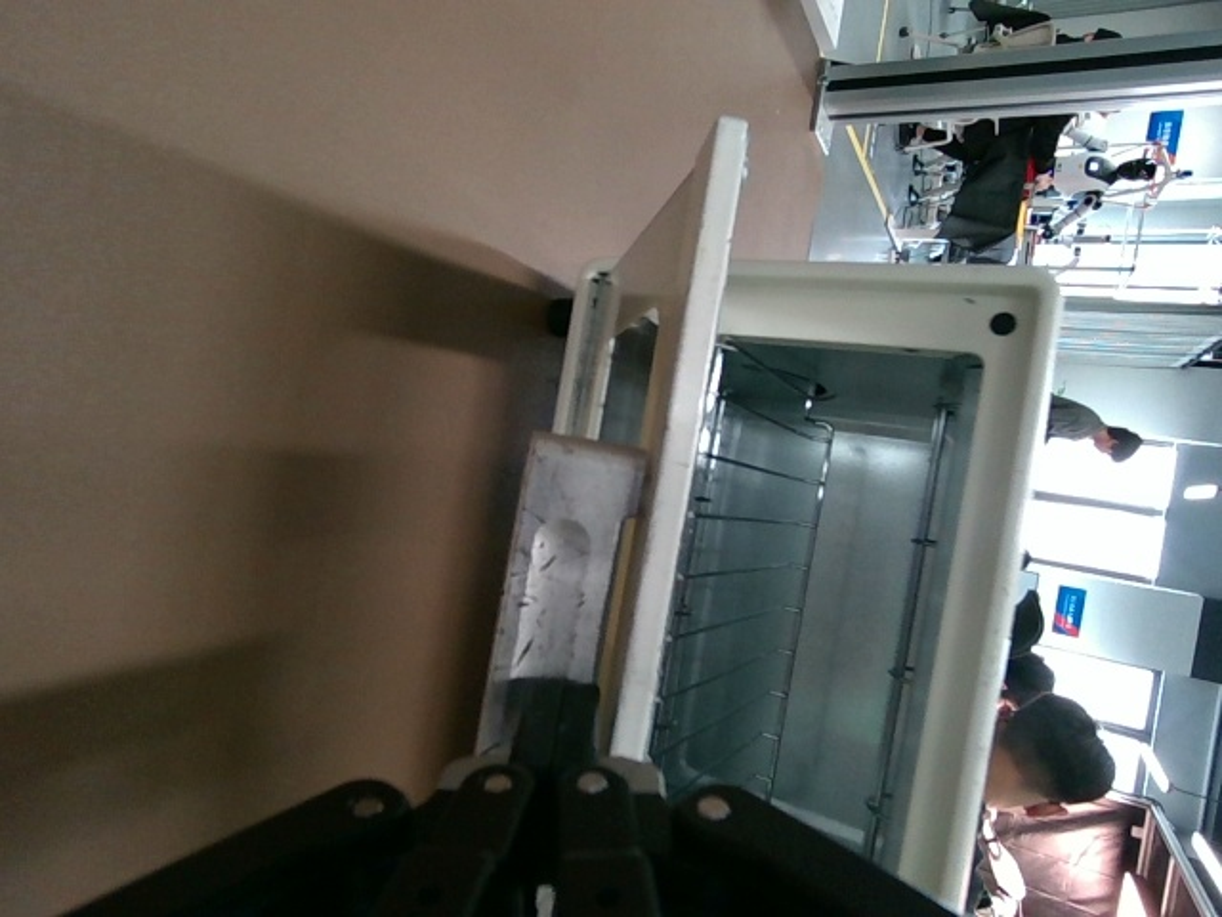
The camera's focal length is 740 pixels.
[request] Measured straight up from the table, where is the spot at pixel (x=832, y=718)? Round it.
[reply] 13 cm
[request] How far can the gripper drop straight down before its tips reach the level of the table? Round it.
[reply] 13 cm
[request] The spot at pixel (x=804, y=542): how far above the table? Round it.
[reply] 9 cm
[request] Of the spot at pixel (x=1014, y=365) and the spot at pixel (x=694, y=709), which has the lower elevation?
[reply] the spot at pixel (x=694, y=709)
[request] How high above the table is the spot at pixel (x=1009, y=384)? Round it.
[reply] 20 cm
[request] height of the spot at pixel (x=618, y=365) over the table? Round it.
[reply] 5 cm
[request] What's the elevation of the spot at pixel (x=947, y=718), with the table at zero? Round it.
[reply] 19 cm
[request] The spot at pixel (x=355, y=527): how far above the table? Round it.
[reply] 0 cm
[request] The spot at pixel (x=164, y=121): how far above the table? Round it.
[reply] 0 cm
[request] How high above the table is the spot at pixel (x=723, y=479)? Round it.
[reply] 7 cm
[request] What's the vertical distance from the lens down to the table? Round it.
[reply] 20 cm
